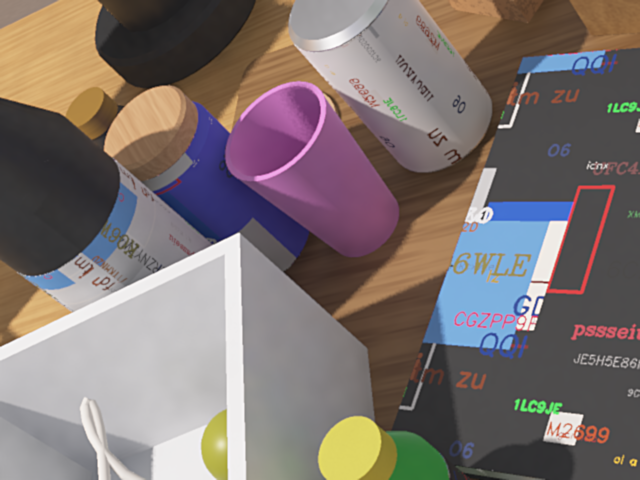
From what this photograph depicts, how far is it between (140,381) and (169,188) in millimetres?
106

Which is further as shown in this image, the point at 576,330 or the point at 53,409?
the point at 53,409

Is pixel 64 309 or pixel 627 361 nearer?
pixel 627 361

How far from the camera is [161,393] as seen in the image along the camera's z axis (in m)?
0.692

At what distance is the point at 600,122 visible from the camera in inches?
25.94

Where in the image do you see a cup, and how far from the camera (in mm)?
(318,175), 666 mm

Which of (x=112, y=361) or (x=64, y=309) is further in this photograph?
(x=64, y=309)

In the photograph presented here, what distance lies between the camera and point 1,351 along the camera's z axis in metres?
0.663

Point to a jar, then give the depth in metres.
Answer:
(198, 173), 0.686 metres

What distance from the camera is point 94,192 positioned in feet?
2.013

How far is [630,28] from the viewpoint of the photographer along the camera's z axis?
27.52 inches

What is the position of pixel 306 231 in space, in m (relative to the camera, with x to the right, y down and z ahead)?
(-0.008, -0.005, 0.752)

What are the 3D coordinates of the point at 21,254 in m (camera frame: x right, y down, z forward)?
(-0.145, 0.007, 0.612)

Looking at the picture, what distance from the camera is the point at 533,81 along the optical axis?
70.3 cm

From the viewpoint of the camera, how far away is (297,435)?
575 millimetres

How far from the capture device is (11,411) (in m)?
0.697

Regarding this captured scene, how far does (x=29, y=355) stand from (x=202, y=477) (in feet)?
0.392

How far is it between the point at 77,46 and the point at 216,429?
49.9 centimetres

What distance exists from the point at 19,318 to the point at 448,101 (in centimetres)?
36.8
